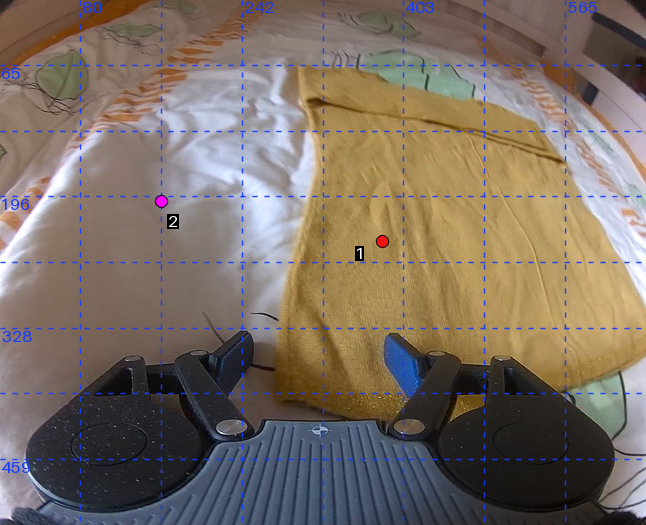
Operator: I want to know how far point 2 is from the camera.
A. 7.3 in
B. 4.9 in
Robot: A.
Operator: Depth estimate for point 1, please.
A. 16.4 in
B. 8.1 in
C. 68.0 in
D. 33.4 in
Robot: B.
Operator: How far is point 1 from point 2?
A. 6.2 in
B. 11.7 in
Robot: A.
